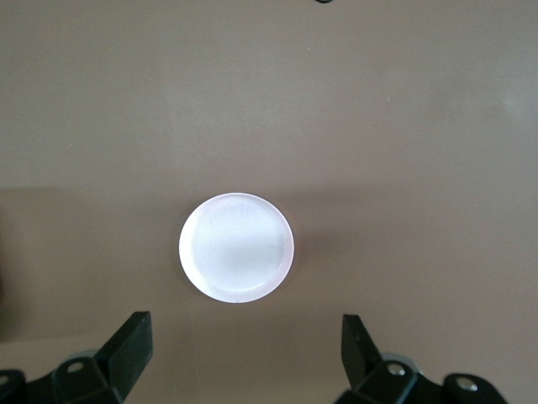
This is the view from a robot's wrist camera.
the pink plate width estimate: 19 centimetres
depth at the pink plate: 54 centimetres
